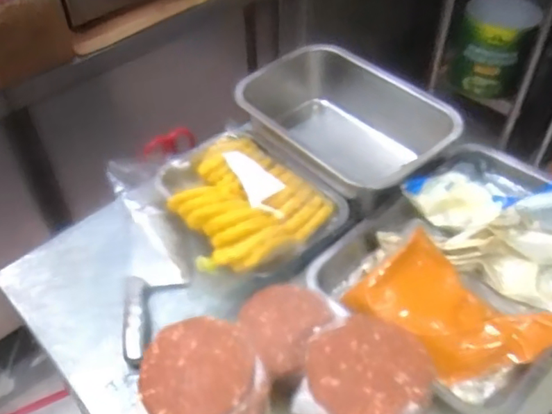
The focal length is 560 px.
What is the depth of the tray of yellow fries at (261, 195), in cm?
77.8
